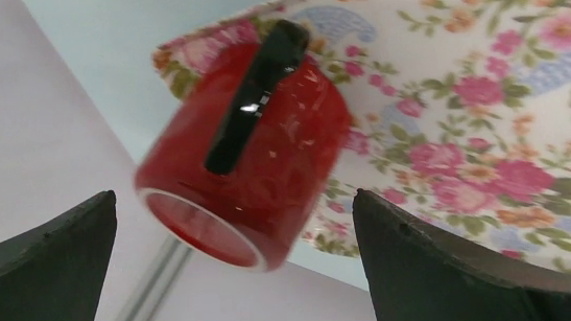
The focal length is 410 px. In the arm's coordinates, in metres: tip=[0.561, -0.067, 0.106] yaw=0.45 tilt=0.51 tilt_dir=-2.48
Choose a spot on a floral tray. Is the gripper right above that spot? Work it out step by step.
Floral tray: at (442, 39)
Where the gripper would land: (321, 54)
Gap right in the image ≈ 0.044 m
Gap up in the image ≈ 0.027 m
Image right, in the arm's axes = (cos(yaw), sin(yaw)) = (cos(0.45), sin(0.45)) = (0.900, 0.435)
Image up, in the arm's axes = (-sin(yaw), cos(yaw)) = (-0.435, 0.900)
Move = gap right × image right + gap up × image up = 0.044 × (0.900, 0.435) + 0.027 × (-0.435, 0.900) = (0.028, 0.043) m
Goal = tip + move = (0.561, -0.067) + (0.028, 0.043) = (0.589, -0.024) m
Length of the move = √(0.028² + 0.043²) = 0.051 m
Lined up (within 0.02 m)? 0.051 ≥ 0.02, so no
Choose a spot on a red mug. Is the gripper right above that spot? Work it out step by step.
Red mug: at (233, 176)
Where the gripper would land: (321, 54)
Gap right in the image ≈ -0.007 m
Gap up in the image ≈ -0.008 m
Image right, in the arm's axes = (cos(yaw), sin(yaw)) = (cos(0.45), sin(0.45)) = (0.900, 0.435)
Image up, in the arm's axes = (-sin(yaw), cos(yaw)) = (-0.435, 0.900)
Move = gap right × image right + gap up × image up = -0.007 × (0.900, 0.435) + (-0.008) × (-0.435, 0.900) = (-0.003, -0.010) m
Goal = tip + move = (0.561, -0.067) + (-0.003, -0.010) = (0.558, -0.077) m
Length of the move = √((-0.003)² + (-0.010)²) = 0.010 m
Lined up (within 0.02 m)? 0.010 < 0.02, so yes
